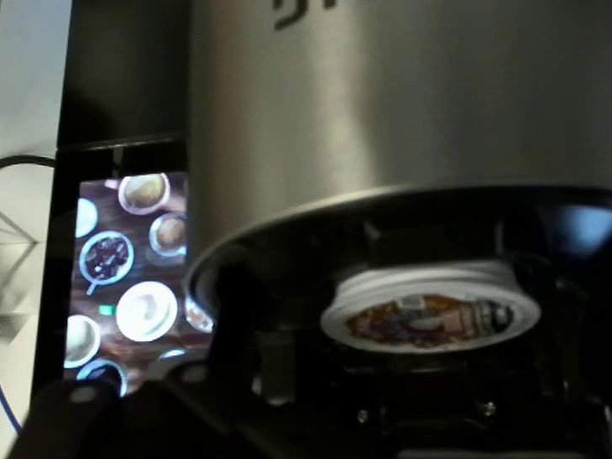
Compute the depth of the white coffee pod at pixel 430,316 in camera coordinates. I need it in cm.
14.7 cm.

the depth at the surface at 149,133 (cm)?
25.4 cm.

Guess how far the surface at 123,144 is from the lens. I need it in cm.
25.4 cm.

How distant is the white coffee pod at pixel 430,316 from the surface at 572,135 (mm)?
58 mm.

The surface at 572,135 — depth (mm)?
105 mm.

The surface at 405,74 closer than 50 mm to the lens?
No.

